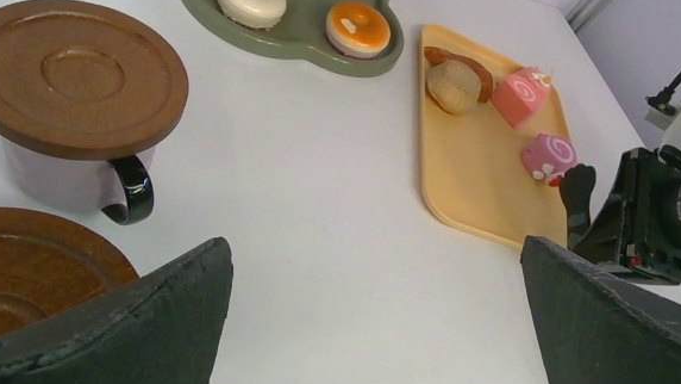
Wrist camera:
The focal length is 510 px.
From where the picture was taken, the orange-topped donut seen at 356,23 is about 542 mm away.
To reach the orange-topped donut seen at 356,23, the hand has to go left.
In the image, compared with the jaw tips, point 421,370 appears lower.
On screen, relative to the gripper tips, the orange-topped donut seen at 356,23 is higher.
